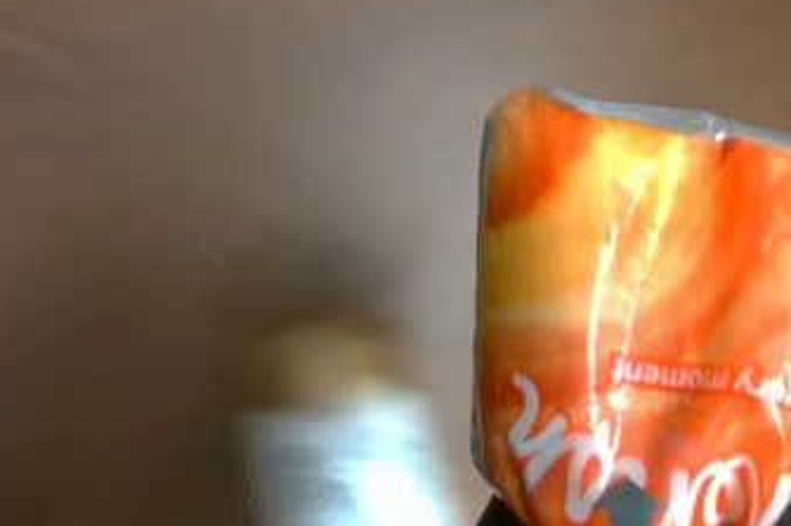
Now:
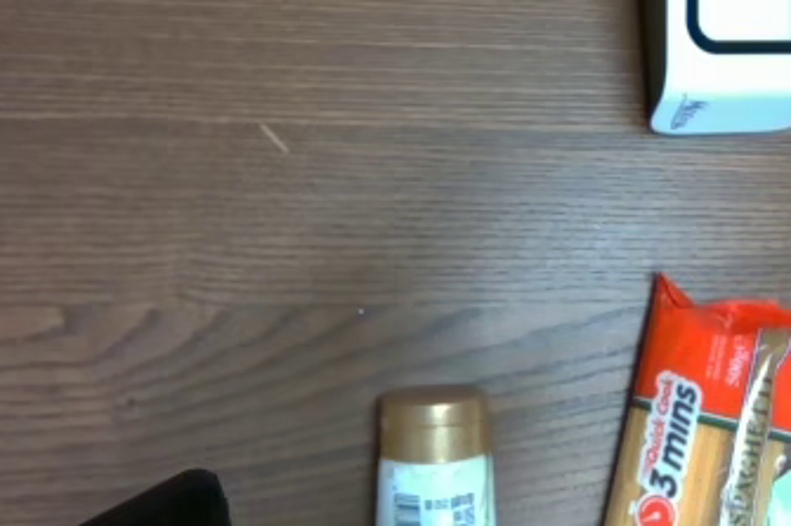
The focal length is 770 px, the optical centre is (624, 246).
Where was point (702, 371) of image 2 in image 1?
hidden
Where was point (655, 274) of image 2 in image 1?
hidden
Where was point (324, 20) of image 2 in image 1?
out of view
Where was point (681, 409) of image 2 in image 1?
hidden
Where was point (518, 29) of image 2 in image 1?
out of view
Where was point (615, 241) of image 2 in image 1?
hidden
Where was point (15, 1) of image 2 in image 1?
out of view
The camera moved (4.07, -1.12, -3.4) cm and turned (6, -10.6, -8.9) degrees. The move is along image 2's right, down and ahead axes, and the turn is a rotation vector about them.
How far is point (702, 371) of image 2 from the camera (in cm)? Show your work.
In image 1: hidden, so can't triangulate
Estimated depth ≈ 36.5 cm
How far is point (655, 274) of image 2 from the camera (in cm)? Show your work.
In image 1: hidden, so can't triangulate
Estimated depth ≈ 40.4 cm
